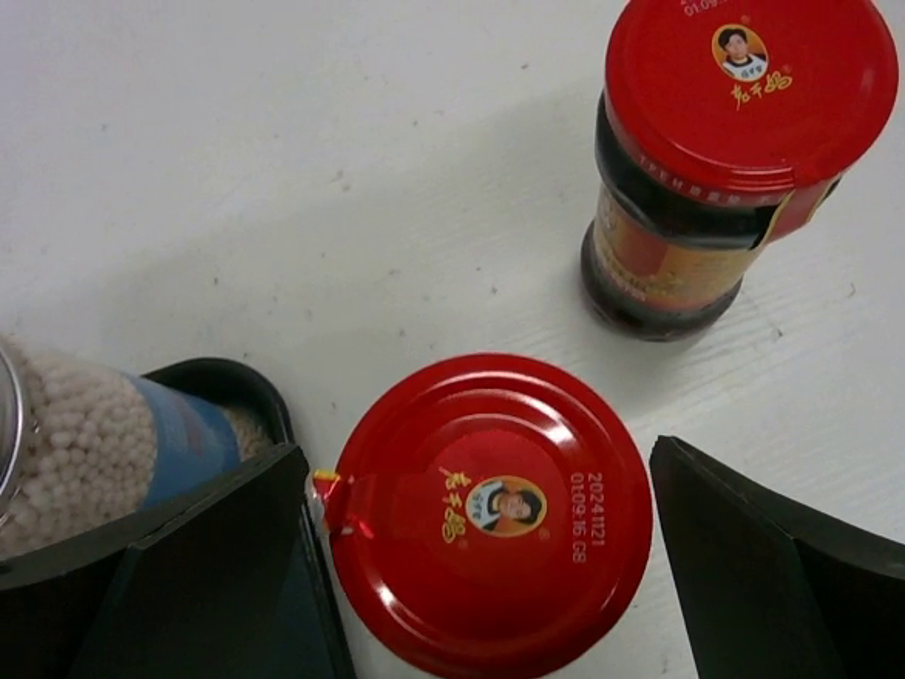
side-to-side offset of the blue-labelled bottle at pixel (108, 440) from fingertips
Report lengths in cm. No need to be exact.
Answer:
Something like 10 cm to the left.
What is the distance between the camera and the red-capped jar at pixel (491, 513), in cm? No need to be exact.
Answer:
The red-capped jar at pixel (491, 513) sits about 12 cm away.
